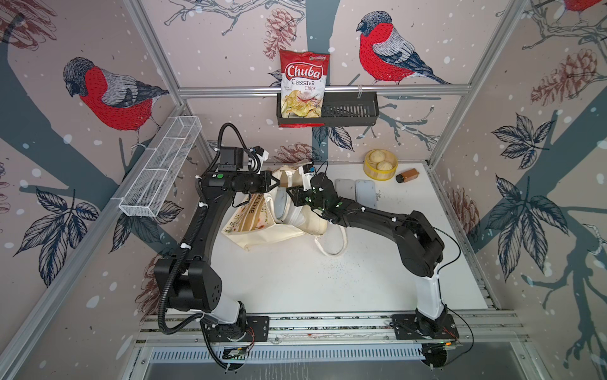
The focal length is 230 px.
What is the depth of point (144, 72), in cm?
78.7
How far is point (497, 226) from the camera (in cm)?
83.5
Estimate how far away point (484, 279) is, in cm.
89.8
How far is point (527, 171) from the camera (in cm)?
71.2
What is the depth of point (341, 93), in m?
0.904
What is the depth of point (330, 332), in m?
0.749
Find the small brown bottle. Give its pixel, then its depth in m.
(412, 174), 1.140 m
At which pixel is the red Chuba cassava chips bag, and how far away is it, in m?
(305, 74), 0.844 m
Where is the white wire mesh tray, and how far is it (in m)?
(145, 197), 0.707 m
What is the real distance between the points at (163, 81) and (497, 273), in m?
1.448
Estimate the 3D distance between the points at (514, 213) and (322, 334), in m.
0.742
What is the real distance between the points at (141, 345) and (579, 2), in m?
1.542
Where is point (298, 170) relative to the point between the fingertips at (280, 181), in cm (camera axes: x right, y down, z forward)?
6.1, -4.2, 1.9
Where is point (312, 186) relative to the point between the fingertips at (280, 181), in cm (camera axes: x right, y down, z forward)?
11.0, 1.6, -9.3
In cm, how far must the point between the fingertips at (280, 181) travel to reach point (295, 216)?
18.4
